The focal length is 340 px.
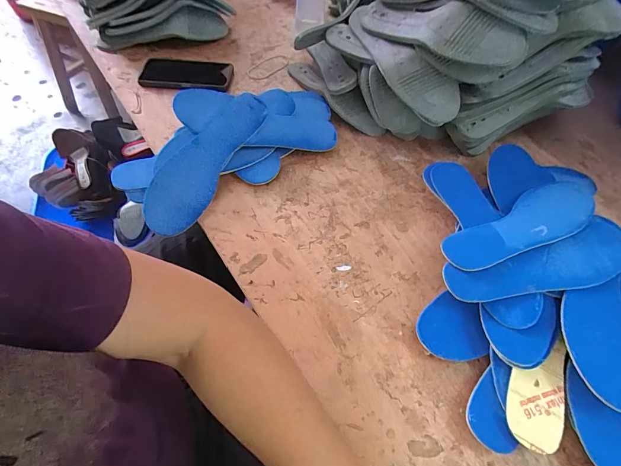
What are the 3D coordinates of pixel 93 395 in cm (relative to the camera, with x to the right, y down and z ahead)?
(-12.9, 9.6, 19.9)

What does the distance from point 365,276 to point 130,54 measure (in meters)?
0.65

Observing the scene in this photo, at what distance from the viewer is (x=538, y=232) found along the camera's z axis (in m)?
0.42

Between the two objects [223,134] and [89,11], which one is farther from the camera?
[89,11]

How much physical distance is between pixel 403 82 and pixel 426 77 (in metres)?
0.03

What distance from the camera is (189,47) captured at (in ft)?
2.19

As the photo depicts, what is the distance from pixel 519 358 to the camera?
0.35 metres

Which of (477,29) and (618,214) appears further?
(618,214)

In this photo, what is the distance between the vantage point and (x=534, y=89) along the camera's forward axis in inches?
19.20

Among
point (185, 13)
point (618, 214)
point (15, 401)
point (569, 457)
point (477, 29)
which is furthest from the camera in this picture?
point (185, 13)

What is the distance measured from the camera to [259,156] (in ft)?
1.68

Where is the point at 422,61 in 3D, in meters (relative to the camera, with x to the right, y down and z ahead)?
(0.155, -0.237, 0.465)

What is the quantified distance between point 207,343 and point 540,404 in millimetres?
328

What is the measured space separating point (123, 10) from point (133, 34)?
0.05m

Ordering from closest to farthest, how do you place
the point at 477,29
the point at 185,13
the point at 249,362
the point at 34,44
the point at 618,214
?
the point at 249,362 < the point at 477,29 < the point at 618,214 < the point at 185,13 < the point at 34,44

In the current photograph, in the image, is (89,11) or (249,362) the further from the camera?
(89,11)

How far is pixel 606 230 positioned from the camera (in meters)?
0.42

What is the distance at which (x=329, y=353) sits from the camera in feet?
1.22

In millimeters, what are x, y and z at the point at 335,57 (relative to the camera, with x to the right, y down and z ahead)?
(44, -308, 589)

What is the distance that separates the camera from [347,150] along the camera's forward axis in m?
0.55

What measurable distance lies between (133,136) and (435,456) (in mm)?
1320

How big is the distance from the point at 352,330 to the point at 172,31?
0.69m

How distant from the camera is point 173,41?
65.7 cm
